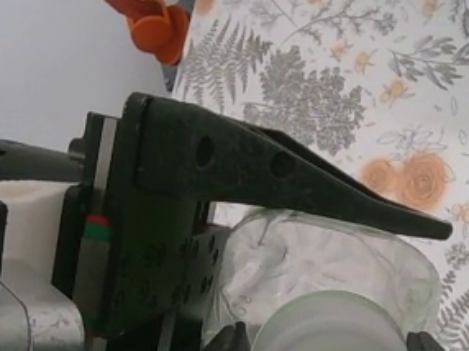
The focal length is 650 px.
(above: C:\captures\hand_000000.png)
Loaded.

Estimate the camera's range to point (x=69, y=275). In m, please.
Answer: 0.163
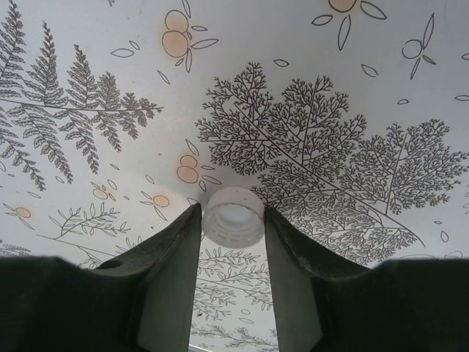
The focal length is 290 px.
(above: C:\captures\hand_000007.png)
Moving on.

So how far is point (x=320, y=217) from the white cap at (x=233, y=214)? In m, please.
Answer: 0.046
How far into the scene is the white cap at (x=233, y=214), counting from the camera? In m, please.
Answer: 0.138
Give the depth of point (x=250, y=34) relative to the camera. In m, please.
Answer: 0.105
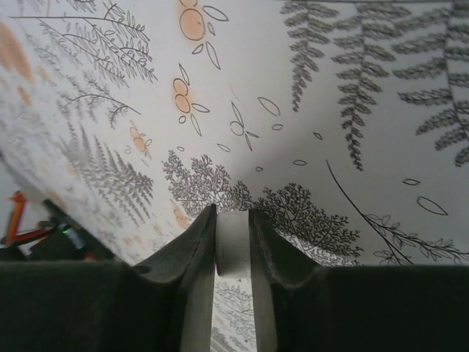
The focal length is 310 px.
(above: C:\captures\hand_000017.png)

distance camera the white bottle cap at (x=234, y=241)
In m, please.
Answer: 0.138
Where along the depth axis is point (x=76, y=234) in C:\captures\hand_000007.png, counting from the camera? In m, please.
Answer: 0.177
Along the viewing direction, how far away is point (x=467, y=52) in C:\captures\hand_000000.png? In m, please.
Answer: 0.436
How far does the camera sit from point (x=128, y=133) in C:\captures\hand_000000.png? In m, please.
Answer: 0.157
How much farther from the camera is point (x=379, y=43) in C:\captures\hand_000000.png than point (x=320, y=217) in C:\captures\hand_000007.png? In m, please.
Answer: 0.355
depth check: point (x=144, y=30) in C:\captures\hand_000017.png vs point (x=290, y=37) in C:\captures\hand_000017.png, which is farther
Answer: point (x=144, y=30) in C:\captures\hand_000017.png
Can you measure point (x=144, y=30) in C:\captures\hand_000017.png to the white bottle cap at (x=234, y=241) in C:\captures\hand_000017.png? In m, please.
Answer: 0.099
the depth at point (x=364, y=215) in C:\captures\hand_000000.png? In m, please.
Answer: 0.197
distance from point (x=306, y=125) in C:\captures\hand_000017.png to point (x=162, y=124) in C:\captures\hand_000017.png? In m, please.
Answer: 0.084
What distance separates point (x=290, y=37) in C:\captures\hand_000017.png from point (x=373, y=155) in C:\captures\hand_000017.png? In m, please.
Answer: 0.043
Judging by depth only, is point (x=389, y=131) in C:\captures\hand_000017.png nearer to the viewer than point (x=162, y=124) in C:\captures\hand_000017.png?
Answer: Yes.
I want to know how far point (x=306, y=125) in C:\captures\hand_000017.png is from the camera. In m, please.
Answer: 0.102
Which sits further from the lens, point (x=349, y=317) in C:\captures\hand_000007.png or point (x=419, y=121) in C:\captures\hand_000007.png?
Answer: point (x=419, y=121) in C:\captures\hand_000007.png
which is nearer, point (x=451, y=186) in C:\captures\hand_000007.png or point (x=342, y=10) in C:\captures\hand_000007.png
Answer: point (x=342, y=10) in C:\captures\hand_000007.png
